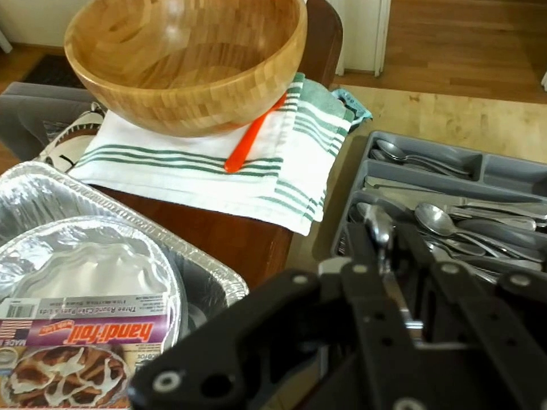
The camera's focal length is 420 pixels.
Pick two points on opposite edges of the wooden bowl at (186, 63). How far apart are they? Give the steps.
Real size ≈ 23.5 cm
Edges: (73, 68), (297, 68)
Apparent size = 297 - 73 = 224 px
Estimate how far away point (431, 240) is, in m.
0.595
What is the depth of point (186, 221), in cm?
49.1
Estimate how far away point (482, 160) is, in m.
0.662
